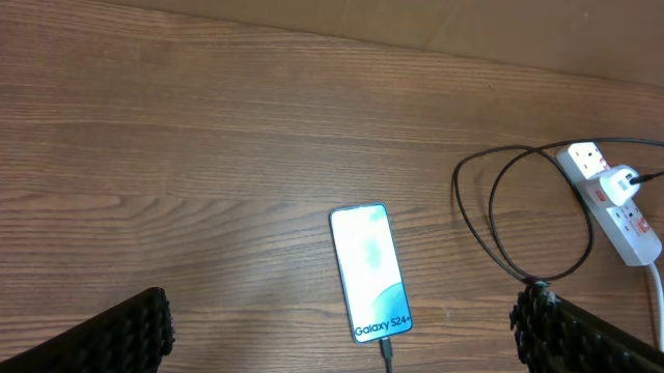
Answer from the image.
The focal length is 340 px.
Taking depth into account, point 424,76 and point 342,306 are 0.359 metres apart.
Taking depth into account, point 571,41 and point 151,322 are 0.665 metres apart.
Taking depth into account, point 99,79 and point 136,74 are 0.041 metres apart.
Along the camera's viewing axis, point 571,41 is 0.527 metres out.
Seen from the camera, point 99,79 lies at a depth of 0.399 metres.
